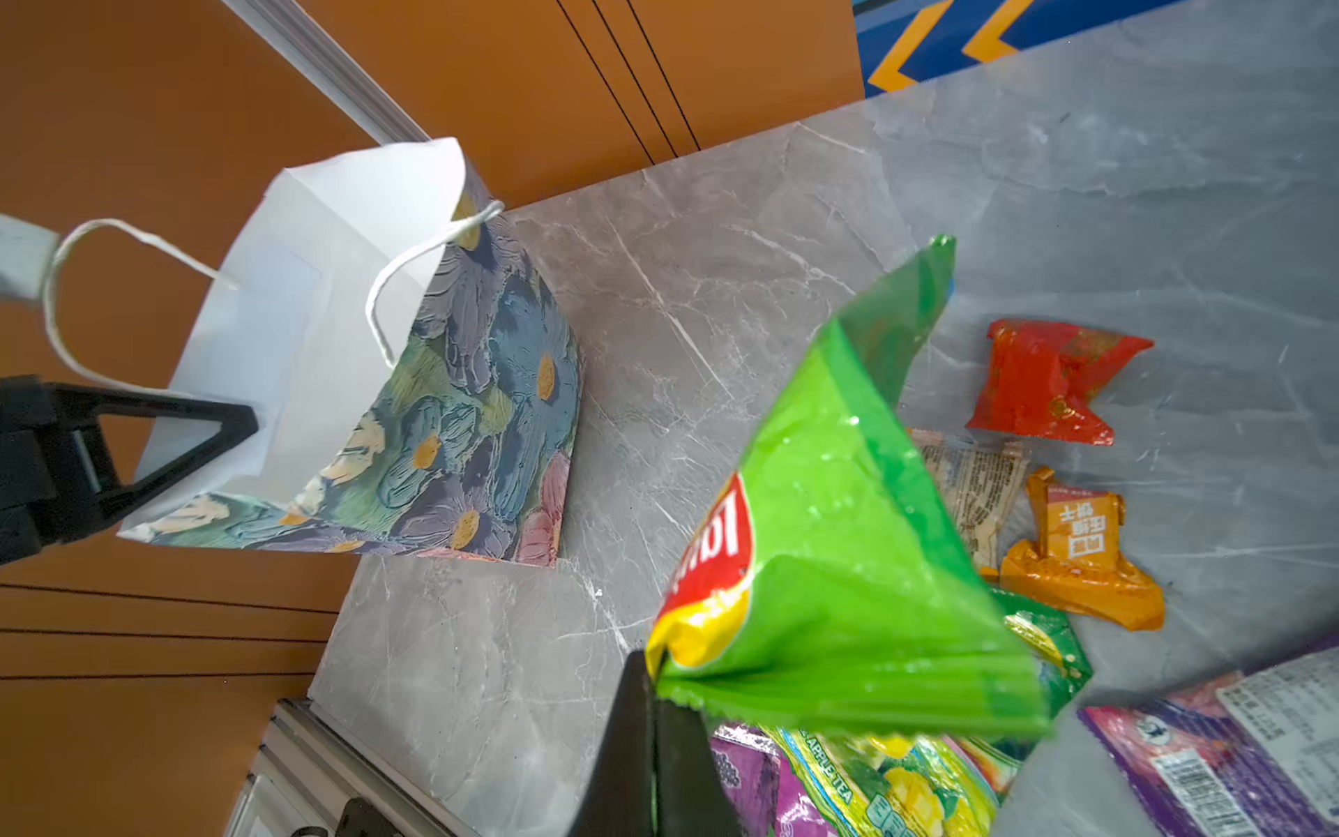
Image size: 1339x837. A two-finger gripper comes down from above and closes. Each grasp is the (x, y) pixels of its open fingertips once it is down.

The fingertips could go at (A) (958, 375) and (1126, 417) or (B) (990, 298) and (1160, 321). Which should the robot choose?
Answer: A

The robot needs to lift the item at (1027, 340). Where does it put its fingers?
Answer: [[969, 368], [1124, 405]]

